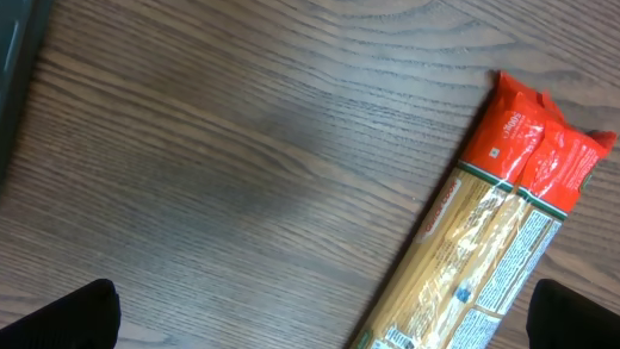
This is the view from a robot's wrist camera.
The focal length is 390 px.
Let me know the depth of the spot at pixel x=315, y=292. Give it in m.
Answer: 0.287
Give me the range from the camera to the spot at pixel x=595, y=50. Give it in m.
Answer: 0.265
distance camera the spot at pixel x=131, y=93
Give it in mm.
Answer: 246
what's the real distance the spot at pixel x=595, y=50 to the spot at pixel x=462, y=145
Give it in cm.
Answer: 11.6
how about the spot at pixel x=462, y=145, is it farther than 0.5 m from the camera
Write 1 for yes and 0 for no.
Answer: 0
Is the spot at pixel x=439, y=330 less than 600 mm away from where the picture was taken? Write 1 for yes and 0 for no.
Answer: 1
